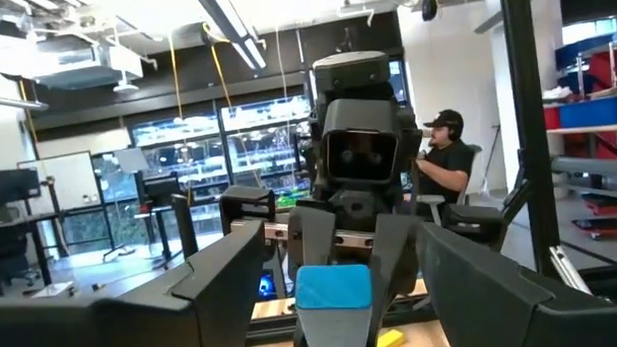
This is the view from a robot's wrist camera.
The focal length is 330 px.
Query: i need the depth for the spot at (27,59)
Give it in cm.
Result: The camera is 356.8 cm from the spot at (27,59).
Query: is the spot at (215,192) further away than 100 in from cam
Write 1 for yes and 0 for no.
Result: 1
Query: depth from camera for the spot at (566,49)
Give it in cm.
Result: Looks like 340.2 cm.
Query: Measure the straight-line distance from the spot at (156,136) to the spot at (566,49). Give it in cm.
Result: They're about 488.5 cm apart.
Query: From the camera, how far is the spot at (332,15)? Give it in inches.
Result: Looks like 156.0 in.
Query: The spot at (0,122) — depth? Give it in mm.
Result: Depth: 4086 mm.
